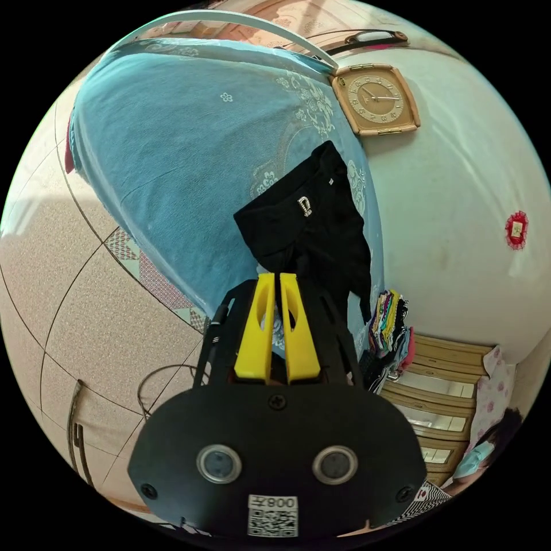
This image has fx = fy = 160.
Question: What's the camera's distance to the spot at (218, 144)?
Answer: Roughly 18.1 cm from the viewpoint.

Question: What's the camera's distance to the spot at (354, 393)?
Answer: Roughly 4.8 cm from the viewpoint.

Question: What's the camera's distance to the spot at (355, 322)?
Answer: Roughly 77.5 cm from the viewpoint.

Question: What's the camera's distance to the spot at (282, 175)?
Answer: Roughly 28.6 cm from the viewpoint.

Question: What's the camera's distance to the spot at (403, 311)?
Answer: Roughly 103.3 cm from the viewpoint.

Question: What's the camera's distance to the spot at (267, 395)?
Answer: Roughly 4.9 cm from the viewpoint.

